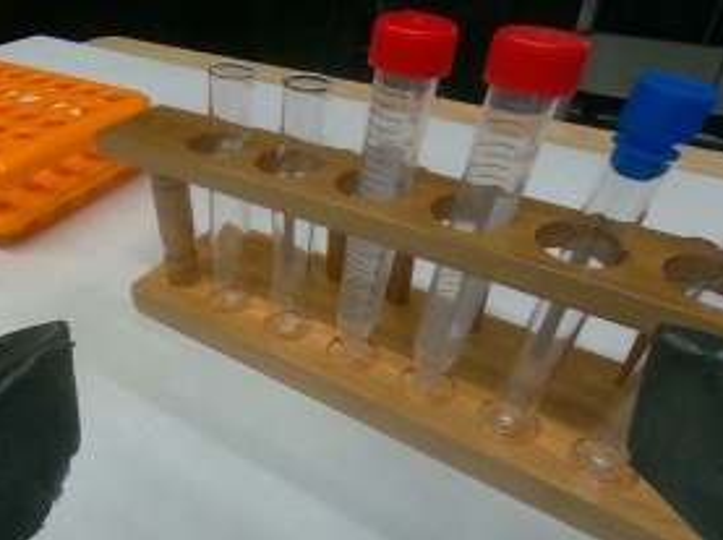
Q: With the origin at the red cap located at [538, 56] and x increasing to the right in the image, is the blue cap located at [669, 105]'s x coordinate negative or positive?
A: positive
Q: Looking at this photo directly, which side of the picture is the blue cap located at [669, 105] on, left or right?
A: right
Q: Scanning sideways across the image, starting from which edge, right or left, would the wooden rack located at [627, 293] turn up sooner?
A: right
